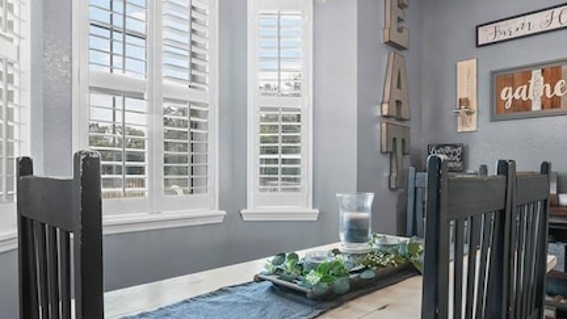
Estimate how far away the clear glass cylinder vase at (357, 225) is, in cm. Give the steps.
Edge pixels: (355, 192), (355, 251)
Actual size ≈ 27.3 cm
Apparent size = 251 - 192 = 59 px
Focal length ≈ 400 px
Distance = focal length * actual size / apparent size = 400 * 27.3 / 59 = 185.1 cm
